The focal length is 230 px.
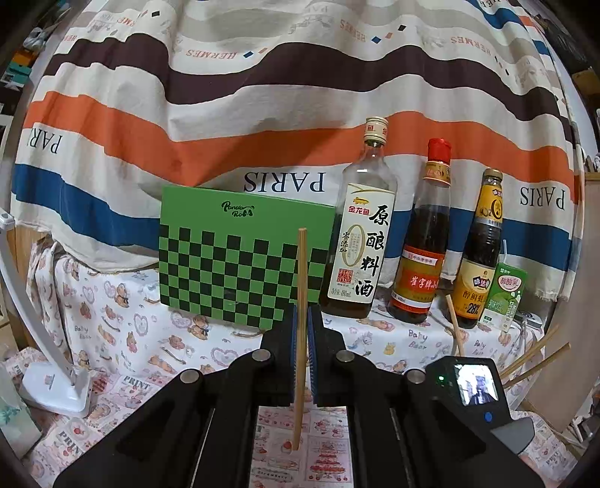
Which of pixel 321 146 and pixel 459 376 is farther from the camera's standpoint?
pixel 321 146

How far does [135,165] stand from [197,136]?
9.6 cm

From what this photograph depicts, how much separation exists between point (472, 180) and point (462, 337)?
0.232 meters

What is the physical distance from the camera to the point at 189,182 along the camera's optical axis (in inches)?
10.85

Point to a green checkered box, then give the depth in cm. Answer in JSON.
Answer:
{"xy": [240, 259], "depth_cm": 21.3}

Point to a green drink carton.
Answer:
(504,297)

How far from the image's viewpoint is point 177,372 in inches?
10.60

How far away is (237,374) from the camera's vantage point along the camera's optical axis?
66mm

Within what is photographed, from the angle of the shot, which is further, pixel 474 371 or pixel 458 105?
pixel 458 105

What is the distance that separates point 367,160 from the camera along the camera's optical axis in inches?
10.04

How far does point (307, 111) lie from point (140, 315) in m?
0.361

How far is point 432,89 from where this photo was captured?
0.841 ft

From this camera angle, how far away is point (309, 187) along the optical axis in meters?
0.340

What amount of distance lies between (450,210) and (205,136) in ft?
1.201

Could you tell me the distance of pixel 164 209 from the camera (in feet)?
0.668

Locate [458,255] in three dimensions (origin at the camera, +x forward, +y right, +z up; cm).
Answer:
(29.3, 24.5, -0.7)

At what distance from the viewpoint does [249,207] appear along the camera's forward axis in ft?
0.663

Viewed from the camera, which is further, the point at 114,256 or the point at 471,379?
the point at 114,256

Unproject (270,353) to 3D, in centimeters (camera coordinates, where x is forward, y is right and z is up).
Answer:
(7.8, -1.0, -3.8)
